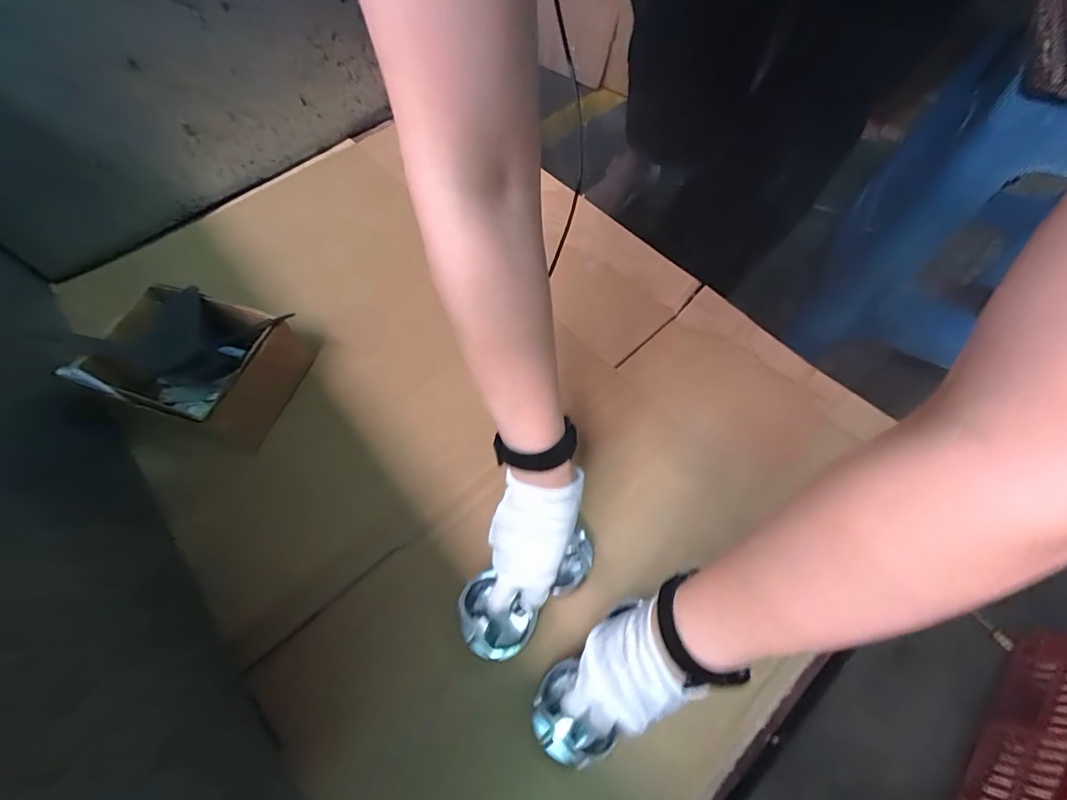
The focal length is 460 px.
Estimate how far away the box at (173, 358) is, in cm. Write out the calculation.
Edges: (58, 373), (318, 343)
Actual span ≈ 31.9 cm
Apparent span = √((318 − 58)² + (373 − 343)²) = 262 px
Depth = focal length × actual span / apparent span = 460 × 31.9 / 262 = 56.0 cm
